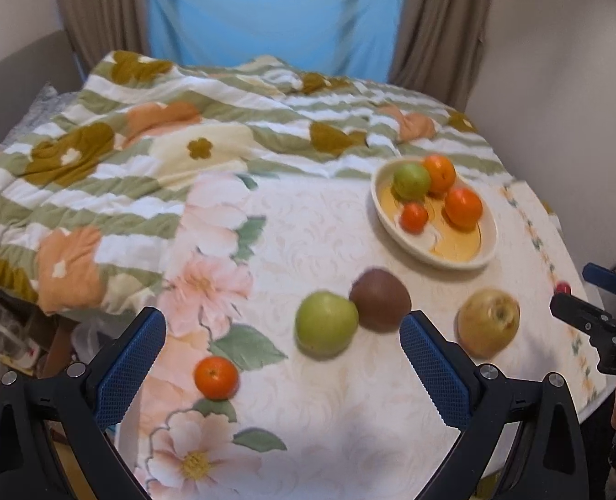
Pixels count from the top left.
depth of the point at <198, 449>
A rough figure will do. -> around 179 millimeters
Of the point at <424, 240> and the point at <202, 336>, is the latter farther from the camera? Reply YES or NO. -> NO
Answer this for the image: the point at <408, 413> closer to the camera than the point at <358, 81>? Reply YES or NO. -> YES
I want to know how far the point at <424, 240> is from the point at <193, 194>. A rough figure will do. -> around 306 millimeters
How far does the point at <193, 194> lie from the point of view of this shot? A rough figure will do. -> around 342 millimeters
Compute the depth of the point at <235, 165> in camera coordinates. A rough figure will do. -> around 670 millimeters
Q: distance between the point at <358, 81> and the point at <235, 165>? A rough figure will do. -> around 818 millimeters
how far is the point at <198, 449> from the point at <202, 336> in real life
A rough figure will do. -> around 109 millimeters
